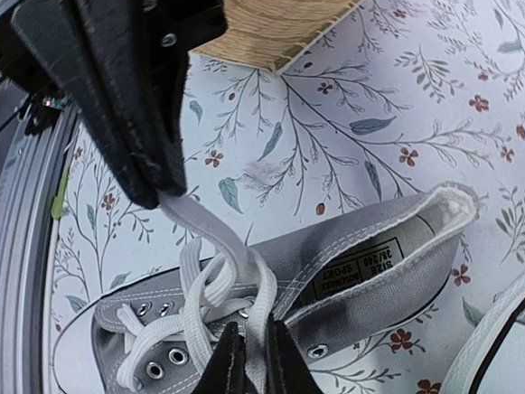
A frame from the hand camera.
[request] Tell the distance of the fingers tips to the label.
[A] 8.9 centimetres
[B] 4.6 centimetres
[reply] B
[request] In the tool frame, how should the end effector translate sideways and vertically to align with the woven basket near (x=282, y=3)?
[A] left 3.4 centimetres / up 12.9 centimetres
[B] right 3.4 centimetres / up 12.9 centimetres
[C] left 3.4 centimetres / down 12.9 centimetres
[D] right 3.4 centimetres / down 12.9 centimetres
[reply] B
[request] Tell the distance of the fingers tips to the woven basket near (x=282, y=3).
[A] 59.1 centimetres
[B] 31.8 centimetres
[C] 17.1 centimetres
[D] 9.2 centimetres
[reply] B
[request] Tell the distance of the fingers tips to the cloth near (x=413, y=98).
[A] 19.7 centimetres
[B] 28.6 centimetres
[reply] A
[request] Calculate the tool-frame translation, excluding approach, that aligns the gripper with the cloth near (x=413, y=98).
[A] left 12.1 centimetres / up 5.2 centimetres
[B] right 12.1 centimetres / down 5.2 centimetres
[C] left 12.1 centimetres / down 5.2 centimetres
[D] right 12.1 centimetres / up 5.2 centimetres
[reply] D
